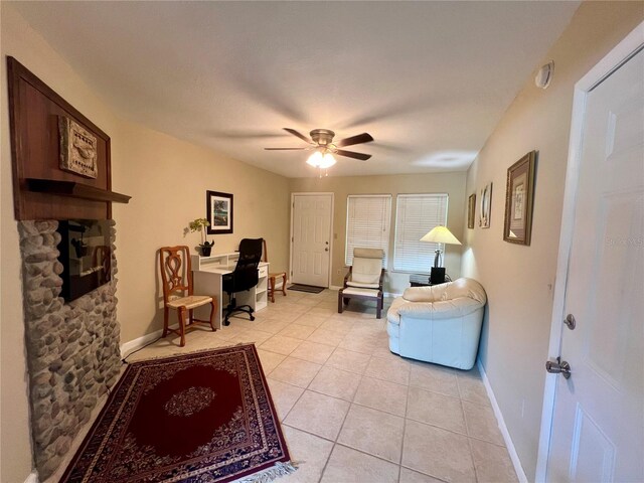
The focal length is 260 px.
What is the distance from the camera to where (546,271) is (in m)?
1.30

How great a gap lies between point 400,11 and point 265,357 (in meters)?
2.93

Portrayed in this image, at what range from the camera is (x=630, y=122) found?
0.81 metres

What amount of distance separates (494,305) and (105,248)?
332 cm

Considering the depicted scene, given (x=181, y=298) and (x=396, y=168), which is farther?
(x=396, y=168)

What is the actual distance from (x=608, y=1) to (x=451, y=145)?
7.43 feet

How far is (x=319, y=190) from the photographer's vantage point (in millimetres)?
5594

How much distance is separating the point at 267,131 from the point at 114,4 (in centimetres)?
165

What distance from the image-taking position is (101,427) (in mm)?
1775

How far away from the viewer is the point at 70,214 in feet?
5.60

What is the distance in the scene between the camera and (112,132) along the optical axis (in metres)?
2.41

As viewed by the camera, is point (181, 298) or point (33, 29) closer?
point (33, 29)

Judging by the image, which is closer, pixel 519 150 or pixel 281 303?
pixel 519 150

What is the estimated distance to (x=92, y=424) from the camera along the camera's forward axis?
1.80 meters

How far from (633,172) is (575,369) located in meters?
0.77

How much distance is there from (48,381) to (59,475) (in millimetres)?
536

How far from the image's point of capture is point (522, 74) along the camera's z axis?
5.45 ft

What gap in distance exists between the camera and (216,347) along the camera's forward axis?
2.90 meters

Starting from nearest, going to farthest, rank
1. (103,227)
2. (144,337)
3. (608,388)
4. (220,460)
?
(608,388), (220,460), (103,227), (144,337)

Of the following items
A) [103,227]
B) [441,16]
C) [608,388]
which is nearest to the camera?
[608,388]

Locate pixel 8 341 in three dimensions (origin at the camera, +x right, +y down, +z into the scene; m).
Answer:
(-1.51, 0.48, 1.24)

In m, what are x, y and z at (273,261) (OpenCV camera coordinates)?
(-1.03, 0.41, 5.41)

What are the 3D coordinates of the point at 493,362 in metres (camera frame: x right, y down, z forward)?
(1.44, 1.02, 2.15)
